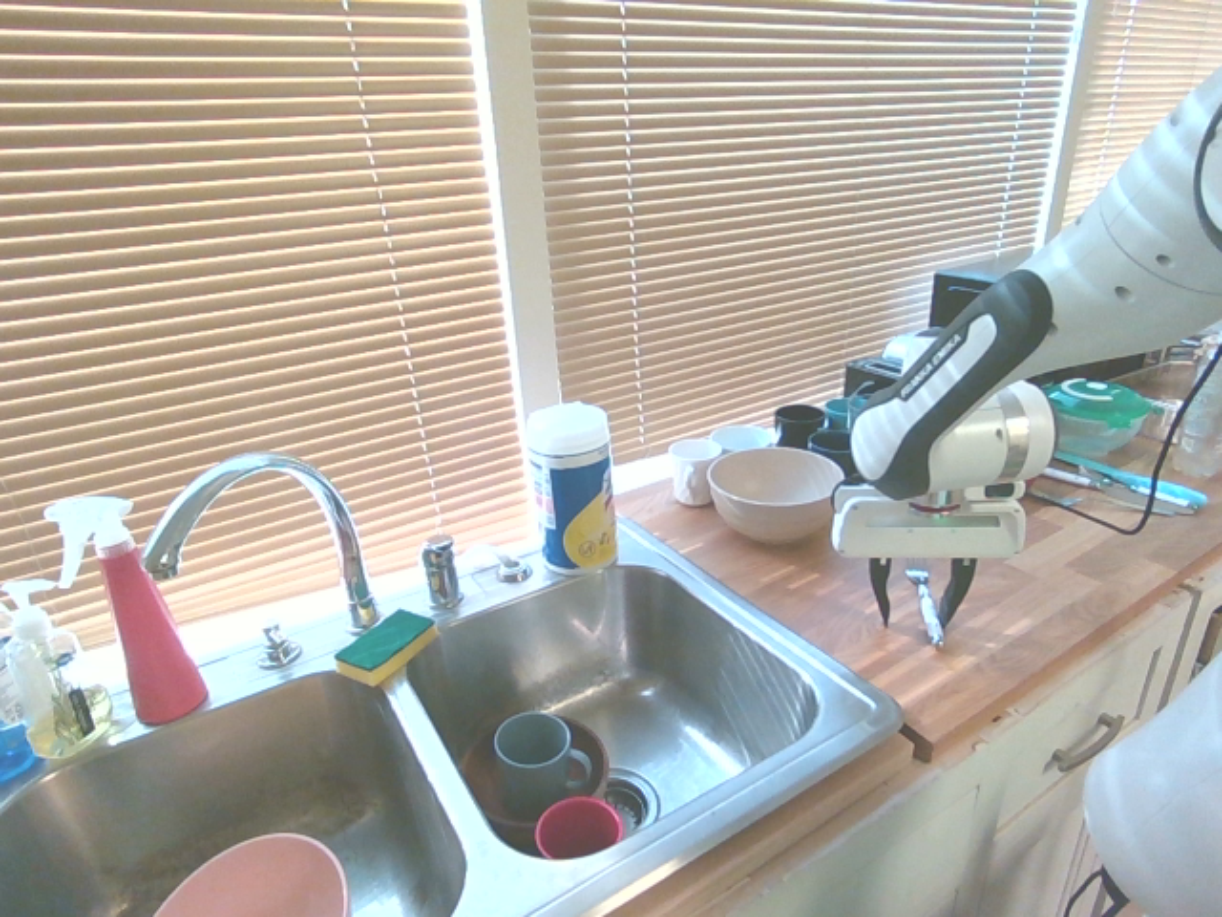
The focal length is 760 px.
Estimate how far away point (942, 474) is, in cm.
65.6
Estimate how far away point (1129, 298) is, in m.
0.473
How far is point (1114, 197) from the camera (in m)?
0.467
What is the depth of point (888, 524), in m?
0.827
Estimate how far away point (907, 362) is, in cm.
75.4
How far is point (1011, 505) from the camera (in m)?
0.790
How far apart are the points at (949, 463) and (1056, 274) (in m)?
0.194
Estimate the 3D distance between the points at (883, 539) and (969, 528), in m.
0.089
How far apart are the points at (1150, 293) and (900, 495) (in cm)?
25.6
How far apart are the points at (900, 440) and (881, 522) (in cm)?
21.2
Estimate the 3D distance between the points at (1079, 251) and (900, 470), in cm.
22.1
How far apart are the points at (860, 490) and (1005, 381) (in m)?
0.292
